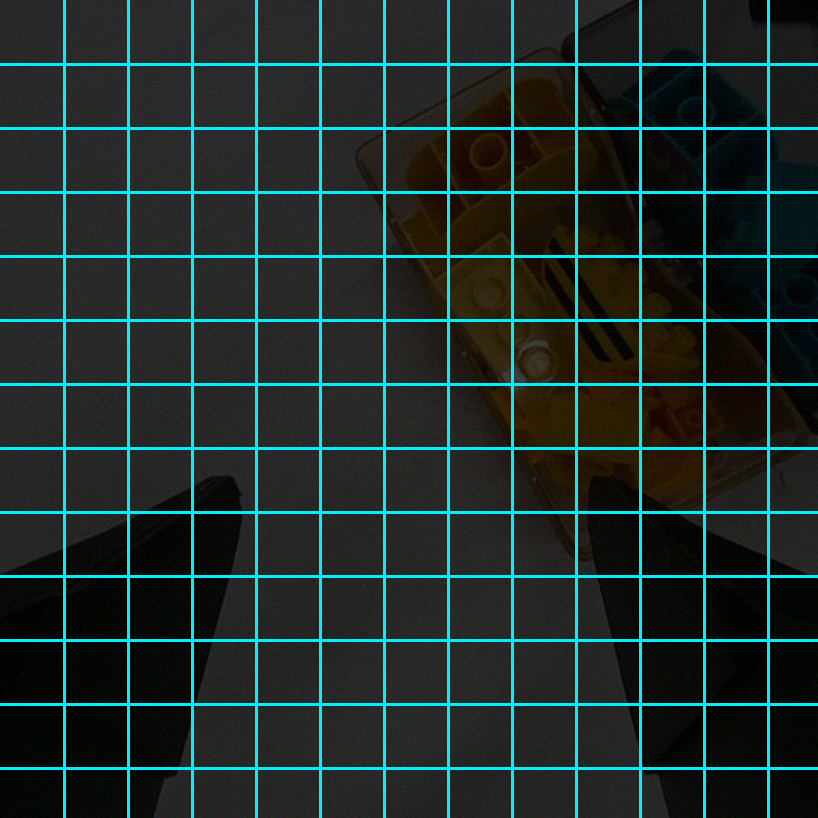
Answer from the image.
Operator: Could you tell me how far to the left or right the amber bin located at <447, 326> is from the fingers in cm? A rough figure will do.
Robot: It comes to 1 centimeter right.
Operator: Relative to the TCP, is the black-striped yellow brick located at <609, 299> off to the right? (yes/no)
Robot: yes
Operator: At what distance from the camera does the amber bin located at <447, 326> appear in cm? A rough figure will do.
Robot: It's about 26 centimeters away.
